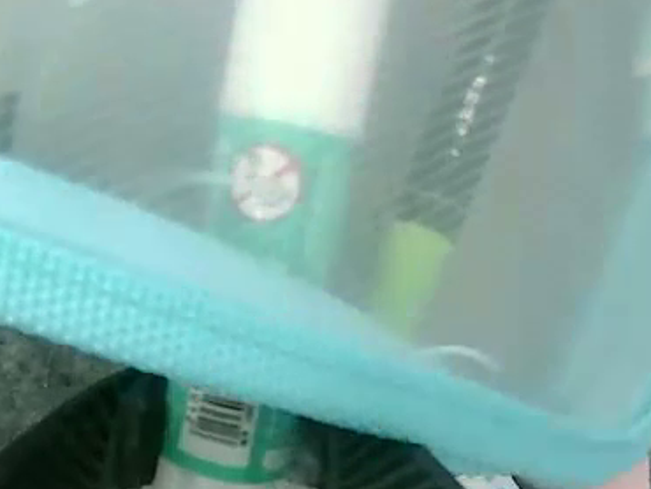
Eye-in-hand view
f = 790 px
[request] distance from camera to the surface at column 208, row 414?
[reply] 11.7 cm
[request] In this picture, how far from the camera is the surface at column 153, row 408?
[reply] 11.8 cm
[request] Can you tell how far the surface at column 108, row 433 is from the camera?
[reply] 11.0 cm
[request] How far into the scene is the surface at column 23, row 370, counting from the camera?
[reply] 18.2 cm
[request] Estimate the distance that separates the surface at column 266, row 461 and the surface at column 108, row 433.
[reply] 2.4 cm
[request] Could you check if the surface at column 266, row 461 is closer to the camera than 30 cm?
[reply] yes
